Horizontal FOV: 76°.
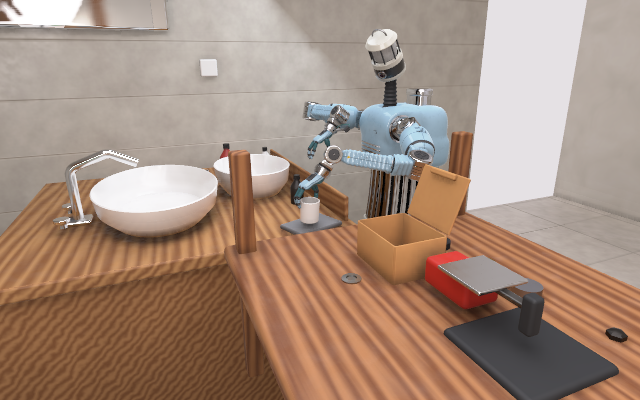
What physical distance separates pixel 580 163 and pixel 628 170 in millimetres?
453

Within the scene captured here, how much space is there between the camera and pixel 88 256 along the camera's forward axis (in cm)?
132.2

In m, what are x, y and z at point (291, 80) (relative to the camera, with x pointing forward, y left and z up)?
(2.660, 0.186, 0.781)

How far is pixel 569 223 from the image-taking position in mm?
3617

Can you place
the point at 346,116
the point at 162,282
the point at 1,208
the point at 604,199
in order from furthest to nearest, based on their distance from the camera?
the point at 604,199 > the point at 1,208 > the point at 346,116 > the point at 162,282

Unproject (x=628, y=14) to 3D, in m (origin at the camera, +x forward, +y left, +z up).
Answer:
(3.495, -2.650, 1.594)

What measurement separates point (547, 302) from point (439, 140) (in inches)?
42.82

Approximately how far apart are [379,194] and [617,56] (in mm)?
3126

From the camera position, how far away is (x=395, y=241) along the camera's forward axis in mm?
1228

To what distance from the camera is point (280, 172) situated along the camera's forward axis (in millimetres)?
1840

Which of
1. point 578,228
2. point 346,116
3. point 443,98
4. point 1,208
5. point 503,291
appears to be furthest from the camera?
point 578,228

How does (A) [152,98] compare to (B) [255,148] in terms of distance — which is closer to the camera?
(A) [152,98]

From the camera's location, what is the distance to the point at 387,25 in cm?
280.5

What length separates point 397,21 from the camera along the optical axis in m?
2.824

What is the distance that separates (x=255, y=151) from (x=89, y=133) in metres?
0.965

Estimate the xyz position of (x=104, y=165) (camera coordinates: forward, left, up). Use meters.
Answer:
(2.383, 1.262, 0.202)

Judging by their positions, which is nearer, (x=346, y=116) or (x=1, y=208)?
(x=346, y=116)

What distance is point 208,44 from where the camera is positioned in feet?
7.911

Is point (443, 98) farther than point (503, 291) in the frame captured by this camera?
Yes

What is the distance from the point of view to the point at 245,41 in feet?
8.152

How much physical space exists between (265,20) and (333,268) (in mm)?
1929

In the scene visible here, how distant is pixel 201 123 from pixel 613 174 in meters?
3.692

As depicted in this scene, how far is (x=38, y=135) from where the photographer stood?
2218 millimetres
